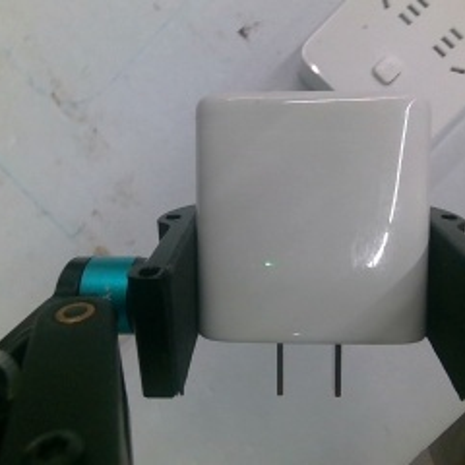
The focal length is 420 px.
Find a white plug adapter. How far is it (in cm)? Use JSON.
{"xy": [312, 208], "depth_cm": 9.2}
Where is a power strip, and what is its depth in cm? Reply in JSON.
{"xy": [427, 49], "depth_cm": 22.4}
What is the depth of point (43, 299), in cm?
26.8
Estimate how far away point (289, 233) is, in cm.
9.2
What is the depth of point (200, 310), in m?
0.097
